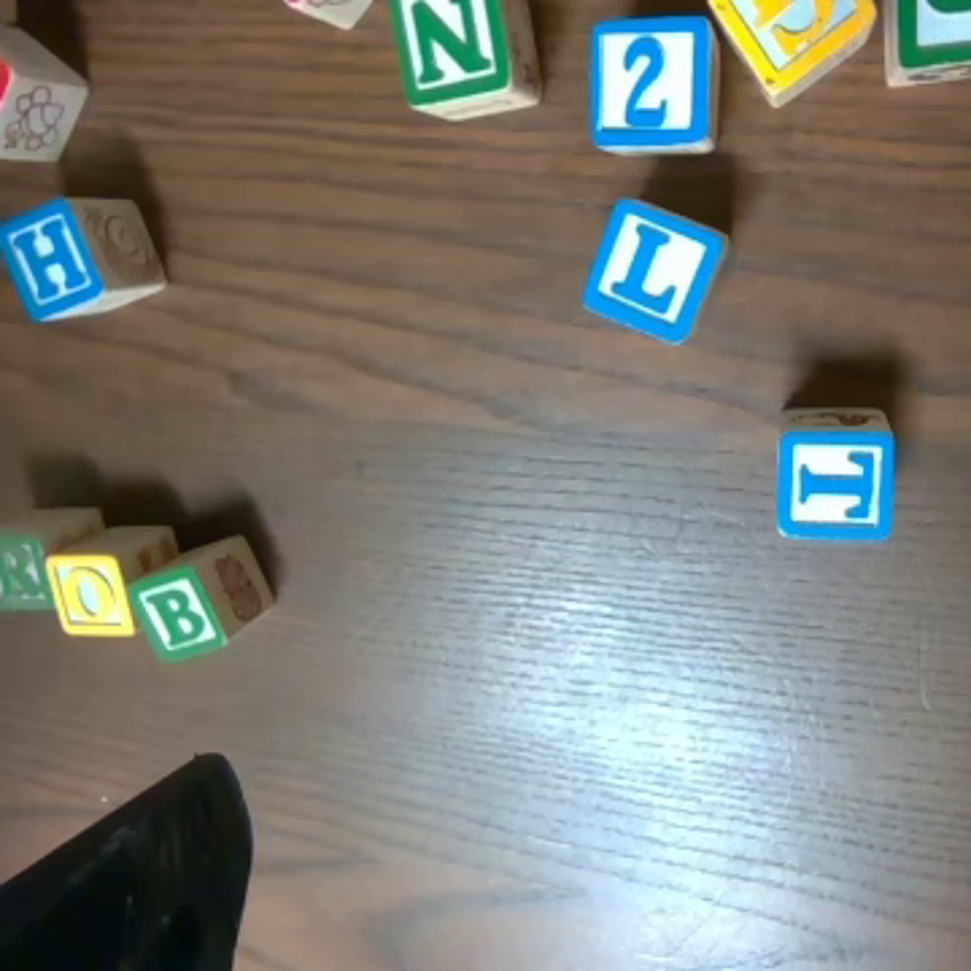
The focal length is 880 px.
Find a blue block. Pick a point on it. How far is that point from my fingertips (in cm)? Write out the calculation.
Where the fingertips would meet: pixel (604, 802), depth ≈ 9.5 cm
Blue block: pixel (659, 257), depth ≈ 22.8 cm
Forward = object depth − fingertip depth = 22.8 − 9.5 = 13.3 cm
Right of the fingertips ≈ 1.4 cm
Down from the fingertips ≈ -9.3 cm
Straight-line distance = √(forward² + right² + down²) = √(13.3² + 1.4² + (-9.3)²) = 16.3 cm
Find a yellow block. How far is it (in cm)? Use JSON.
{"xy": [797, 57], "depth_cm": 20.9}
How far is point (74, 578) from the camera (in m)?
0.298
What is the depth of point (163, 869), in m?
0.079
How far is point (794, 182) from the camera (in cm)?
24.5
